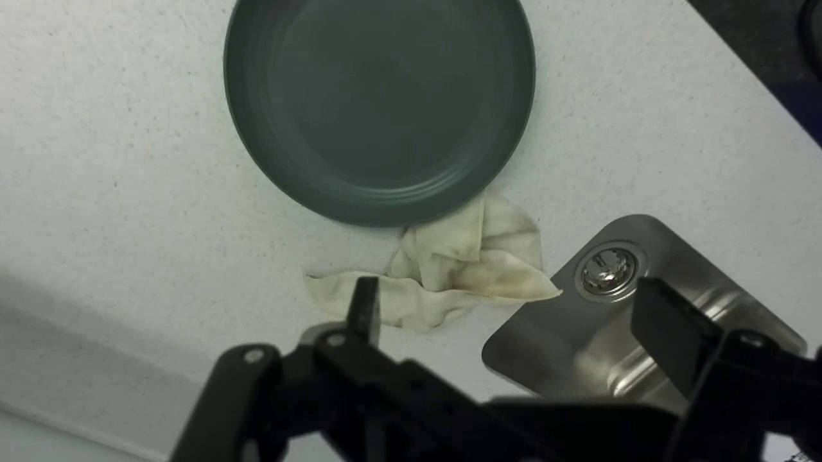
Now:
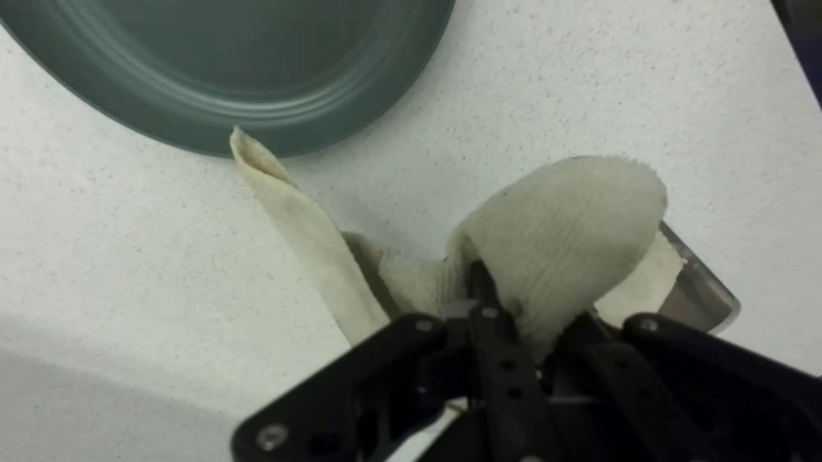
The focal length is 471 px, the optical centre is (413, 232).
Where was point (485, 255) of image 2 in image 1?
moved
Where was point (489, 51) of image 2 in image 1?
[554, 143]
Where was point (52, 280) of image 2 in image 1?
[235, 324]
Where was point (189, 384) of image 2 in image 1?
hidden
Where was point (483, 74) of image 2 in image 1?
[550, 158]
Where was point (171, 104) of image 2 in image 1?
[336, 193]
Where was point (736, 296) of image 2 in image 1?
[797, 334]
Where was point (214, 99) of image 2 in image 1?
[363, 188]
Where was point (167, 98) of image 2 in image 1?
[334, 189]
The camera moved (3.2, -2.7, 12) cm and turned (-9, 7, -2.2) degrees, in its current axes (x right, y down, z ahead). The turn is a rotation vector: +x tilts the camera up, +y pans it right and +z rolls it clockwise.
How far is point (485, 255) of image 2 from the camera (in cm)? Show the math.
Match in image 1: it moved, so can't triangulate
Depth ~ 16.5 cm
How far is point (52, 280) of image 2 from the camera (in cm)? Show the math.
Match in image 1: (235, 324)
Lens distortion: small
Without the rotation = (235, 324) rotated by (9, -7, 2.2) degrees = (167, 244)
Parallax in x = 167 - 52 = 115 px
Pixels from centre = 167 - 413 = -246 px
Depth = (focal length * move right - pixels from centre * move ahead) / parallax = (471 * 3.2 - (-246) * 12) / 115 = (1507.2 - (-2952)) / 115 = 4459.2 / 115 = 38.8 cm
